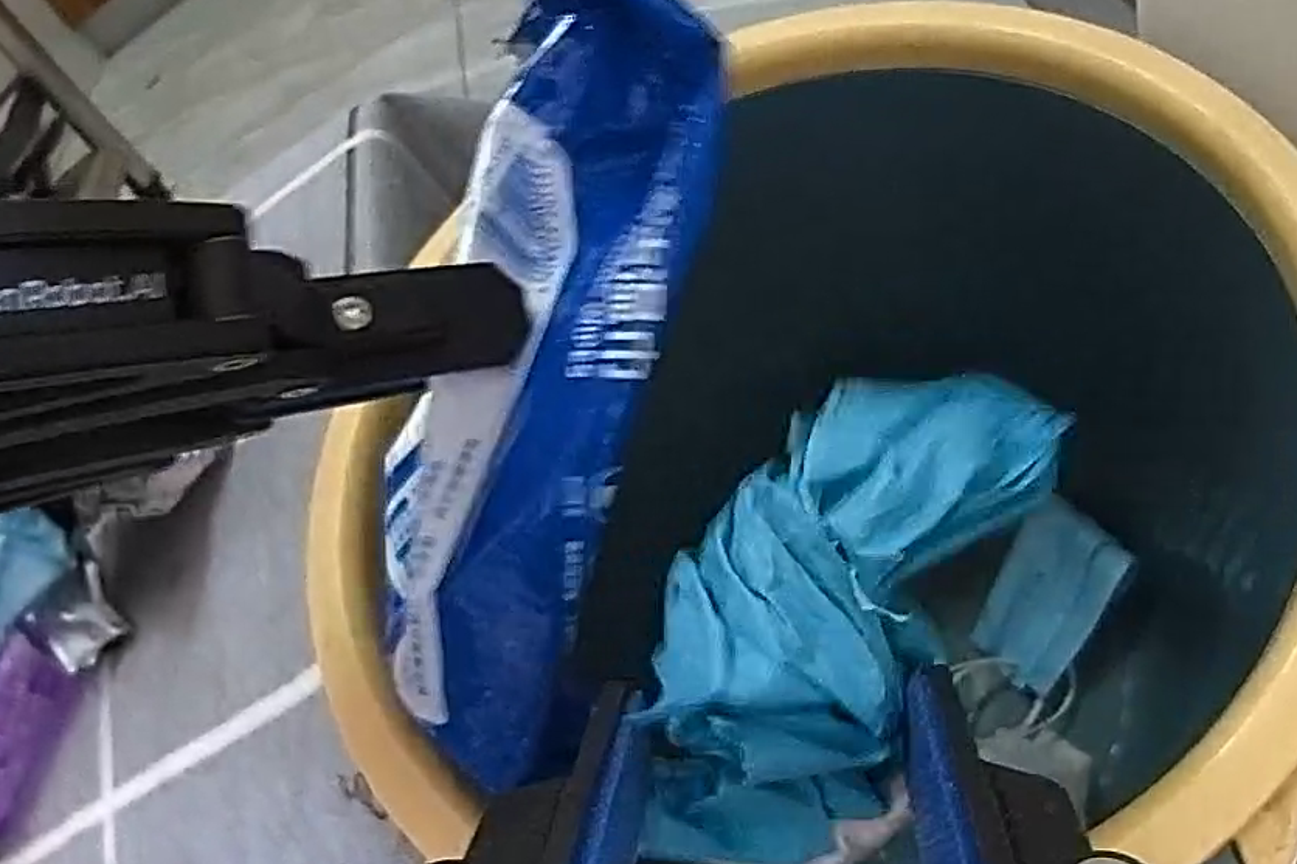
Of the bin and the pale-blue face mask located at x=1058, y=584, the one in front from the camera's view is the bin.
The segment joining the bin located at x=1032, y=199 and the pale-blue face mask located at x=1058, y=584 has a length of 7.0 in.
The longest visible dimension of the pale-blue face mask located at x=1058, y=584 is 2.9 in.
